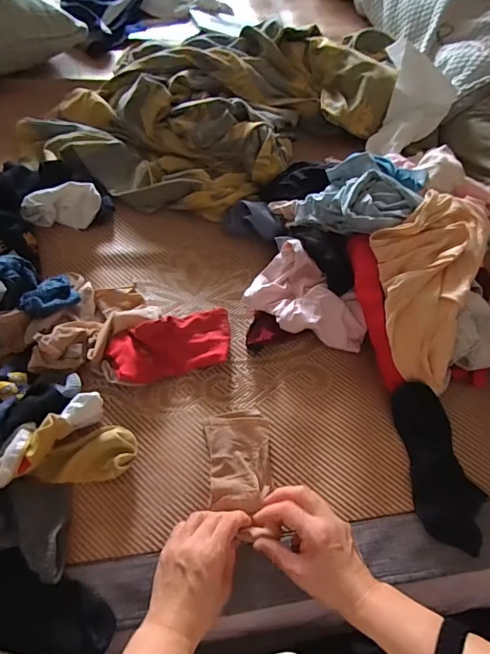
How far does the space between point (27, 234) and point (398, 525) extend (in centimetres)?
67.4

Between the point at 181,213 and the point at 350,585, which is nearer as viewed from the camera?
the point at 350,585

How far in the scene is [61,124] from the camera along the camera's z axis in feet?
2.684

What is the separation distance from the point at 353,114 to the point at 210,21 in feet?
1.491

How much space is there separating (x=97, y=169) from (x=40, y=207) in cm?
13.7

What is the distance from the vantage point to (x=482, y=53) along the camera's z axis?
2.881ft

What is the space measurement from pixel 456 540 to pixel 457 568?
3.1 centimetres

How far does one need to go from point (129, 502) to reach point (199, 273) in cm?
35.2

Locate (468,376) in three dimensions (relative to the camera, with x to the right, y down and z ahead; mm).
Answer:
(310, 69, 607)

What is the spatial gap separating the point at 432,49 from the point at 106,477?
1084 millimetres

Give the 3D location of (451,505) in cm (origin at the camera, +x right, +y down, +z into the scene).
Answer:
(24.5, 21.2, 52.0)

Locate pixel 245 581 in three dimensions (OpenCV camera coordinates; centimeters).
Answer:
(0.0, 29.0, 49.8)

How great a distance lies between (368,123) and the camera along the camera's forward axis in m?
0.863

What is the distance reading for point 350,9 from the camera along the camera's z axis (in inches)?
46.47

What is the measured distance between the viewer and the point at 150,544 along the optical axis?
19.81 inches

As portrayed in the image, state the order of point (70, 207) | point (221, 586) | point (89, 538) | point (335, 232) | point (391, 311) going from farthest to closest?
point (70, 207)
point (335, 232)
point (391, 311)
point (89, 538)
point (221, 586)

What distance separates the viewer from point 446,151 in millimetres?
687

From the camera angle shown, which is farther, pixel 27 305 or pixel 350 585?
pixel 27 305

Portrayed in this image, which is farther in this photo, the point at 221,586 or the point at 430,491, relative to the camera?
the point at 430,491

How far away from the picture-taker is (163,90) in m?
0.777

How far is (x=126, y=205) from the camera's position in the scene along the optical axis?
74.7 cm

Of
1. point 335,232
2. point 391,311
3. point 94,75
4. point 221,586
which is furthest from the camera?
point 94,75

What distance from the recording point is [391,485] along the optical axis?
21.20 inches
